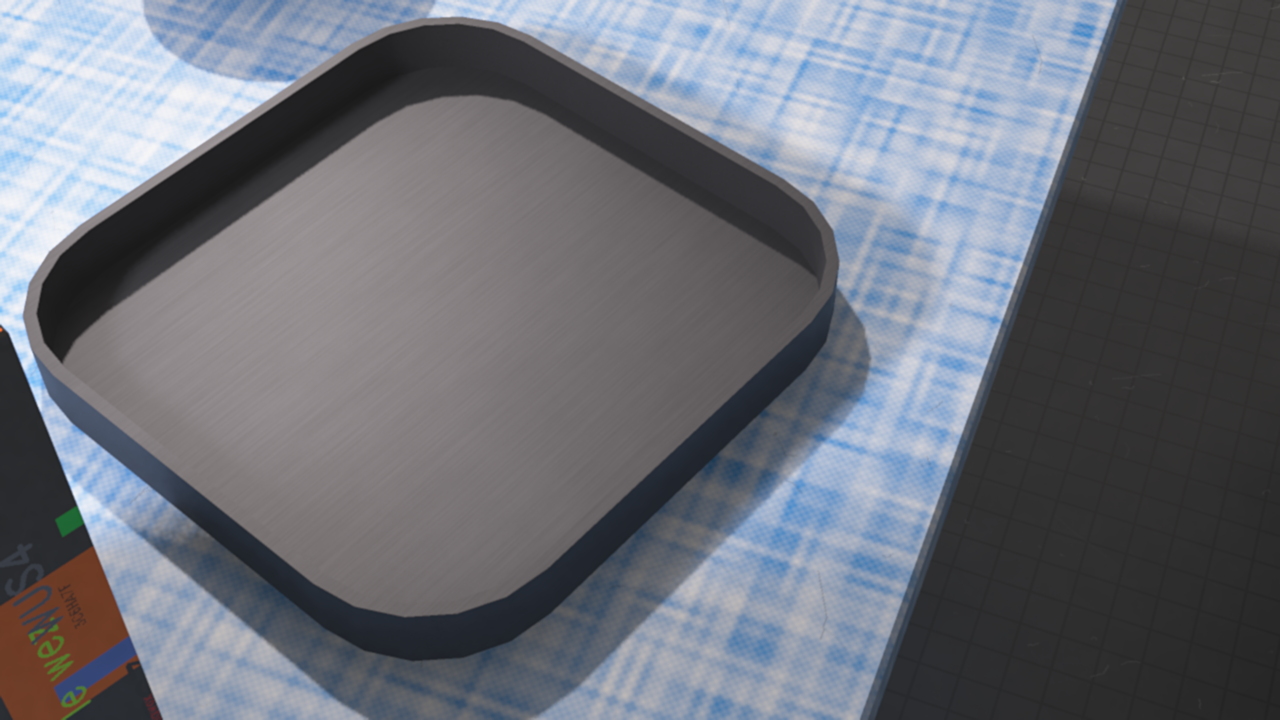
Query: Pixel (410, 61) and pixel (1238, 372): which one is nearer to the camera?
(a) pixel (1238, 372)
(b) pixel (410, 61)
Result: (b) pixel (410, 61)
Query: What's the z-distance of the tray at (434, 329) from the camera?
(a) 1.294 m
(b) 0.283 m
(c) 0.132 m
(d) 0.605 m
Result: (d) 0.605 m
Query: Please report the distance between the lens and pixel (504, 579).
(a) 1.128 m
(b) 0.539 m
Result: (b) 0.539 m
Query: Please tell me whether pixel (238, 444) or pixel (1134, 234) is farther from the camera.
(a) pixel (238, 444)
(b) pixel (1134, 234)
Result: (b) pixel (1134, 234)
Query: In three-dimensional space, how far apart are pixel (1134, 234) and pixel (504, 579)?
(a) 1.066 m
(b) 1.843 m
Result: (a) 1.066 m
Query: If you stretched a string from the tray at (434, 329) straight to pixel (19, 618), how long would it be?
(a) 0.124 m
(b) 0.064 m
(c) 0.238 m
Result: (c) 0.238 m
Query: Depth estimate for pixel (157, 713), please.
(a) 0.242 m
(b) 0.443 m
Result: (b) 0.443 m
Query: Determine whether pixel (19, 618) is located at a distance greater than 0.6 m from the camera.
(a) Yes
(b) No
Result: (b) No
